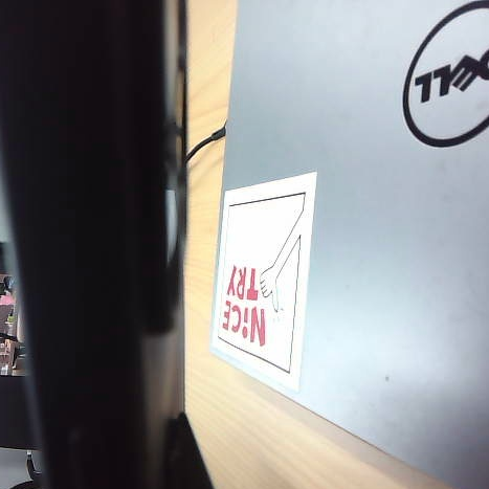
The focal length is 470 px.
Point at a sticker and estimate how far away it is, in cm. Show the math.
Position in the image: (268, 217)
Edges: (254, 373), (271, 182)
Size in the image = √((271 - 254)² + (373 - 182)²) = 192 px
True size ≈ 9.3 cm
Distance = focal length × true size / size in the image = 470 × 9.3 / 192 = 22.8 cm
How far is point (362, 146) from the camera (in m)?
0.170
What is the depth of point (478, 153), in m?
0.127
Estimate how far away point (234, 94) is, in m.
0.280
